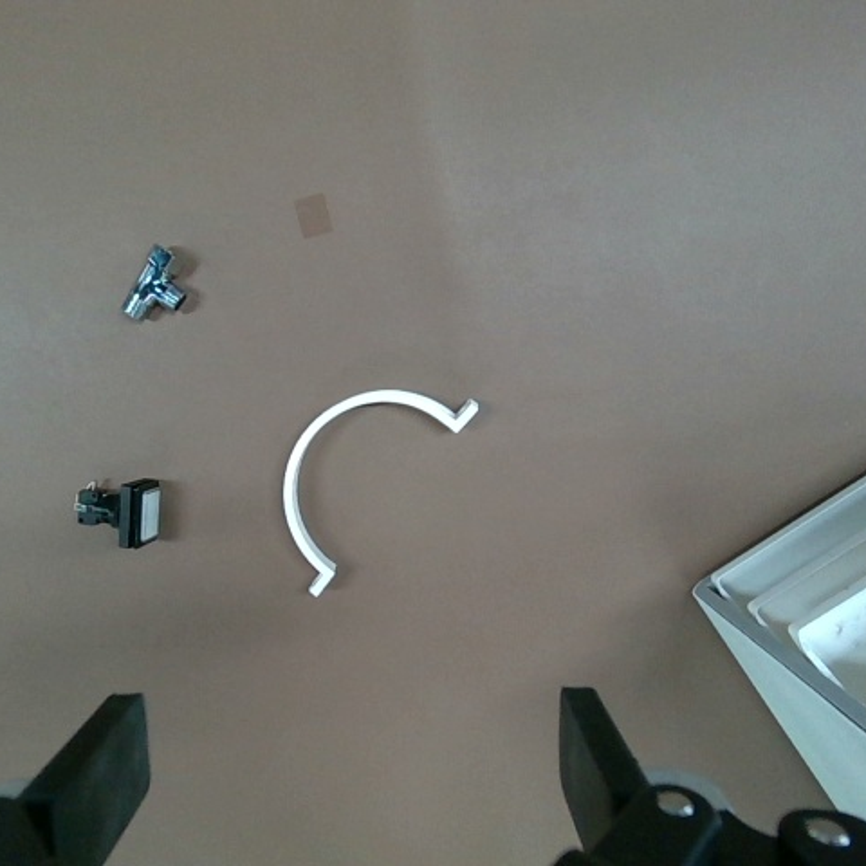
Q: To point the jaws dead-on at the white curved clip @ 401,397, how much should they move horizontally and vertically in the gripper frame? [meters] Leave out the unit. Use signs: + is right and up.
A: [0.010, 0.062]
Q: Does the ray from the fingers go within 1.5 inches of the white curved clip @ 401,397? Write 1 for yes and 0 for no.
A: 0
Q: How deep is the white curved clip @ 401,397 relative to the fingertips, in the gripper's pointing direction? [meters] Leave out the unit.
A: 0.390
